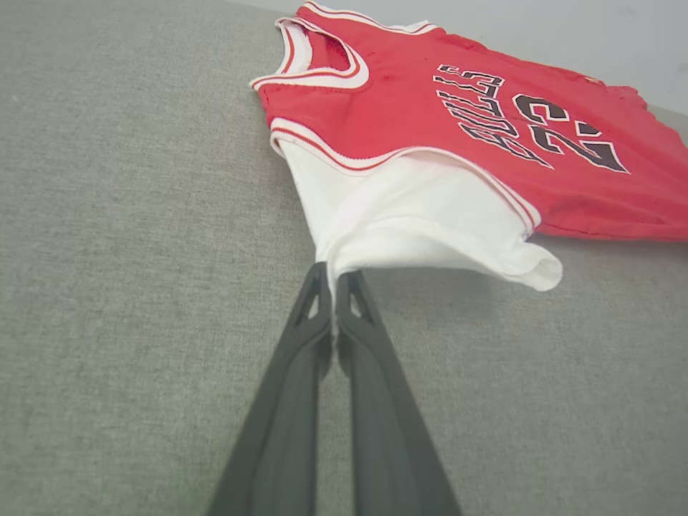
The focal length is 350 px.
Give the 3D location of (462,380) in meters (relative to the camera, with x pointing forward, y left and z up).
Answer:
(0.173, -0.058, -0.060)

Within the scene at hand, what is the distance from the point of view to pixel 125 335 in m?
0.150

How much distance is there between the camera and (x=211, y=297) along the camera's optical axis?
16.5 cm

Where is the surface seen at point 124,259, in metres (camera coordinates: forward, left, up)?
(0.164, 0.103, 0.000)

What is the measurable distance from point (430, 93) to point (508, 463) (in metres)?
0.263

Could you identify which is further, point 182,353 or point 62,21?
point 62,21

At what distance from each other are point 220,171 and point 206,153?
1.7 cm

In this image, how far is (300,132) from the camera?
0.178 m

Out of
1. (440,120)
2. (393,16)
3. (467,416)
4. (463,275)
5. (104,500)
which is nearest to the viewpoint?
(104,500)

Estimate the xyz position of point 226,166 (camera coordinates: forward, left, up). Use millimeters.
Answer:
(205, 69, 54)

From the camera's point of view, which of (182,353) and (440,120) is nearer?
(182,353)

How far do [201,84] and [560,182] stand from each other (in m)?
0.259

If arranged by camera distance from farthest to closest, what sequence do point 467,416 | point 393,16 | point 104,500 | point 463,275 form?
point 393,16, point 463,275, point 467,416, point 104,500

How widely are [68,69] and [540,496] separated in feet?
1.228

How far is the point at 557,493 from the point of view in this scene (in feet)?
0.518

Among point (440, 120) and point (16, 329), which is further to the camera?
point (440, 120)

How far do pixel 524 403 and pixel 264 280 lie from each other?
14.3cm

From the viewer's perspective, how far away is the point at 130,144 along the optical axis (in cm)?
20.0

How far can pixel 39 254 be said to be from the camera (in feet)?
0.517

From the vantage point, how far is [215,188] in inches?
7.68

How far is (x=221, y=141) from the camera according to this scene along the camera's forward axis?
0.215 metres

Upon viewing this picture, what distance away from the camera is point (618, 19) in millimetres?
557

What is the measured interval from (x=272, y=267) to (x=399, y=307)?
0.069 meters
